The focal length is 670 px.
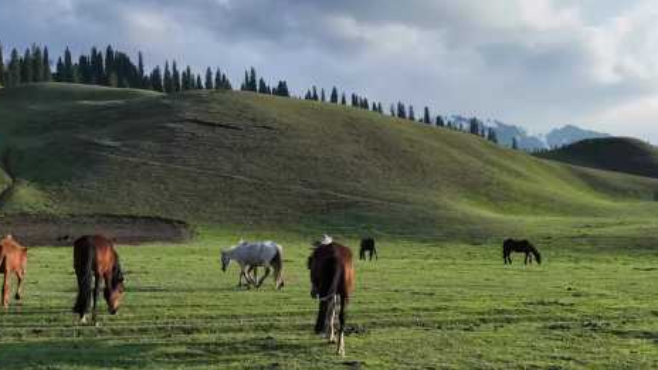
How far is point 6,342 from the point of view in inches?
639

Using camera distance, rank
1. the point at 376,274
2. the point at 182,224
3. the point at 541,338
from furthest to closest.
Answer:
the point at 182,224, the point at 376,274, the point at 541,338

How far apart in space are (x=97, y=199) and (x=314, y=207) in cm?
2121

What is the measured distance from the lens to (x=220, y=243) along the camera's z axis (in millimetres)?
53586

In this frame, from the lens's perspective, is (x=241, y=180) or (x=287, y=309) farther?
(x=241, y=180)

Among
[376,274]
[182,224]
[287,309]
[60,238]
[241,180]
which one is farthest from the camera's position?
[241,180]

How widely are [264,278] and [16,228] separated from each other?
34131mm

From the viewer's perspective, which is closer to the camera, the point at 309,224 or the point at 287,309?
the point at 287,309

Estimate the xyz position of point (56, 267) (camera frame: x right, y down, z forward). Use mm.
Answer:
(-13291, 4025, 33315)

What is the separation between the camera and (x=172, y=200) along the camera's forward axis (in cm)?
6733

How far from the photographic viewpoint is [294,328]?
18.4m

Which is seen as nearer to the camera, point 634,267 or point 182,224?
point 634,267

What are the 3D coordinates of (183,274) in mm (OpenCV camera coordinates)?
(-6687, 4129, 31275)

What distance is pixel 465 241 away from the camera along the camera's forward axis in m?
56.8

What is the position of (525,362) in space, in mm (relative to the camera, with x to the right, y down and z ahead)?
(4279, 3863, 14465)

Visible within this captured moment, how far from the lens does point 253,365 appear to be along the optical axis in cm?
1386

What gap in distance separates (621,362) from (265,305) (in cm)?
1144

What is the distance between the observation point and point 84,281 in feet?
58.9

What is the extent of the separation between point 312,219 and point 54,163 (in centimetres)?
3175

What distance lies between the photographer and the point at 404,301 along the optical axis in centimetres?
2342

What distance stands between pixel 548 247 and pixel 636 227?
45.2ft

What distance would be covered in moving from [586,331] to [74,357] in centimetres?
1310

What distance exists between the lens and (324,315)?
16.4 m
